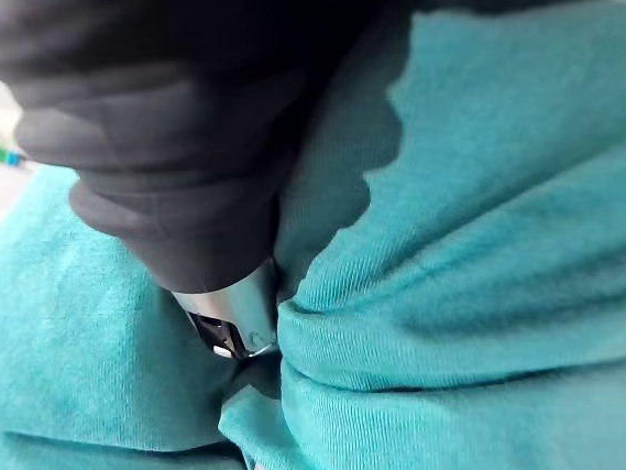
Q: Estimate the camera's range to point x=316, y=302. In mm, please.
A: approx. 69 millimetres
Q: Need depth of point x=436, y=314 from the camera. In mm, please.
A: approx. 64 millimetres
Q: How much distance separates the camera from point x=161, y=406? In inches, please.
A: approx. 3.2 inches
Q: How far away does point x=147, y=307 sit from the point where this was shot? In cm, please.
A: approx. 7.6 centimetres
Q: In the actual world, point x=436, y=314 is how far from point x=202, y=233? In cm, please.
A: approx. 4.7 centimetres
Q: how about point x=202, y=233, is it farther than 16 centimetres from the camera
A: nope
